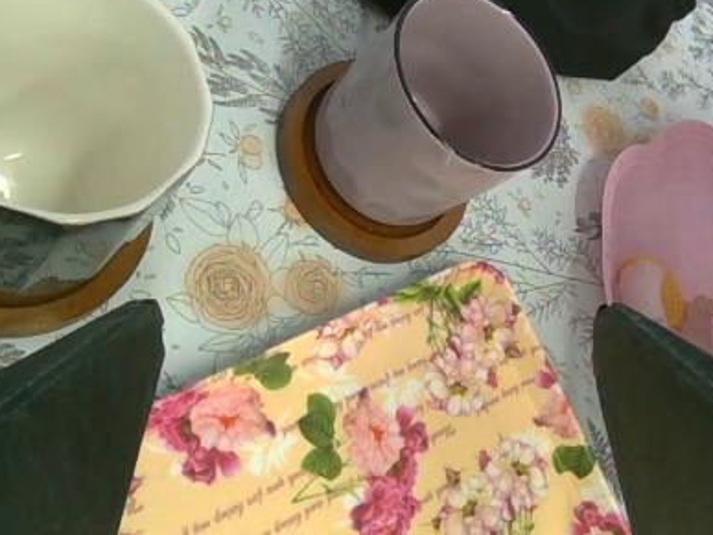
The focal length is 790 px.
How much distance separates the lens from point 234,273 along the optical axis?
14.13 inches

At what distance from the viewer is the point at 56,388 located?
0.105 metres

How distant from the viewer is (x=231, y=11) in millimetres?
400

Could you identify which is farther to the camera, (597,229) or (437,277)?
(597,229)

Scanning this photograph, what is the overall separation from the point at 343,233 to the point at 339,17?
0.133m

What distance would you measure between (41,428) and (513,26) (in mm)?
310

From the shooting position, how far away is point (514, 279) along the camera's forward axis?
43.9 cm

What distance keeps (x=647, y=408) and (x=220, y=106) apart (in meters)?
0.299

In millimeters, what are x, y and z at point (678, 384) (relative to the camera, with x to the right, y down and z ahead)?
(44, 16, 106)

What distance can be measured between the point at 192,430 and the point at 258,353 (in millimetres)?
45

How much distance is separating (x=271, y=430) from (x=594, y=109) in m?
0.314

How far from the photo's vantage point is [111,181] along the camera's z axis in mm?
298

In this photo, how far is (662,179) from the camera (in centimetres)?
52.8

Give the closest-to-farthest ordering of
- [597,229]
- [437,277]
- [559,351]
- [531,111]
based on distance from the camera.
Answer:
[531,111], [437,277], [559,351], [597,229]

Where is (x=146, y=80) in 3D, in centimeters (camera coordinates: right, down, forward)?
(-6.9, -6.2, 25.9)

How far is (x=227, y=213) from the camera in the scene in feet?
1.202

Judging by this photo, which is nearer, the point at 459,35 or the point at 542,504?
the point at 459,35

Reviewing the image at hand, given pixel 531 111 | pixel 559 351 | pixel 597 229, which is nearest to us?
pixel 531 111

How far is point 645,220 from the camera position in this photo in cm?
50.7

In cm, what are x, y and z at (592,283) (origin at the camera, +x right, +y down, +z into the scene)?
(14.1, 0.9, 46.9)

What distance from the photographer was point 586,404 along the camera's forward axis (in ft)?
1.438

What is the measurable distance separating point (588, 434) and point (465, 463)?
9.0cm

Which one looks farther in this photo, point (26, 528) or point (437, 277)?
point (437, 277)
